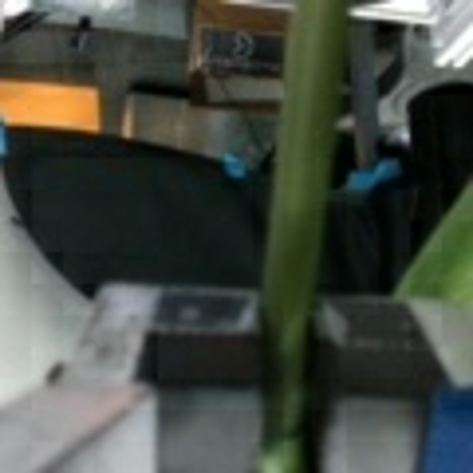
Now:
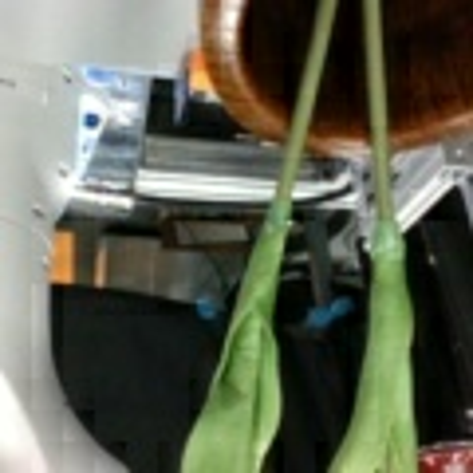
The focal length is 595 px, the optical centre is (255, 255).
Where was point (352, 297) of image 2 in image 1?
[401, 159]
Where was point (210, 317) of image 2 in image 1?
[239, 176]
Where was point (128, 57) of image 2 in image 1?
out of view
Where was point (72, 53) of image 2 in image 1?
out of view
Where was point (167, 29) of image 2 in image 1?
out of view
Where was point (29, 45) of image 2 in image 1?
out of view
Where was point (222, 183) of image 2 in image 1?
out of view
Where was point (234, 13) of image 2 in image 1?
out of view
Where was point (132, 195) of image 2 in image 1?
out of view
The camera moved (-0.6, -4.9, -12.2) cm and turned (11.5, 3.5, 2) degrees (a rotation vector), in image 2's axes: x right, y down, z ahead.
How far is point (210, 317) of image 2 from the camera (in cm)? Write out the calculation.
Match in image 1: (239, 176)
Lens distortion: small
Corrected for the turn = (239, 176) rotated by (-11.5, -3.5, -2) degrees = (202, 297)
Parallax in y = 297 − 317 = -20 px
Pixels from centre = 297 − 255 = 42 px
Depth = (focal length × move down − pixels from centre × move ahead) / parallax = (595 × (-4.9) − 42 × (-12.2)) / (-20) = (-2915.5 − (-512.4)) / (-20) = -2403.1 / (-20) = 120.2 cm
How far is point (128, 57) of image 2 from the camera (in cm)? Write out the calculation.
Match in image 1: out of view, so can't triangulate
Depth ≈ 33.0 cm
